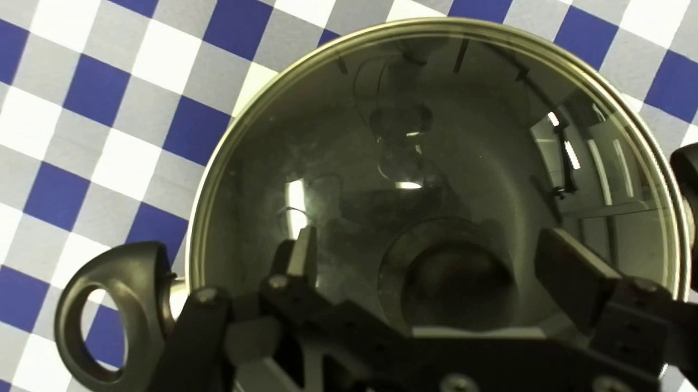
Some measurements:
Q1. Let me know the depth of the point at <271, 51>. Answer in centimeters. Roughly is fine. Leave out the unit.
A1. 30

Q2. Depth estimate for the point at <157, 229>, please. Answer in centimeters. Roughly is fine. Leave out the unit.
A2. 31

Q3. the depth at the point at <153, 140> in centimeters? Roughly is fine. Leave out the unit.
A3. 30

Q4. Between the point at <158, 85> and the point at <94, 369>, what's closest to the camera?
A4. point at <94, 369>

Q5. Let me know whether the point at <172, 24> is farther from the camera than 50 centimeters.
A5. No.

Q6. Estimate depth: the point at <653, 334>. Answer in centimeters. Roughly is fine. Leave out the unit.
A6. 9

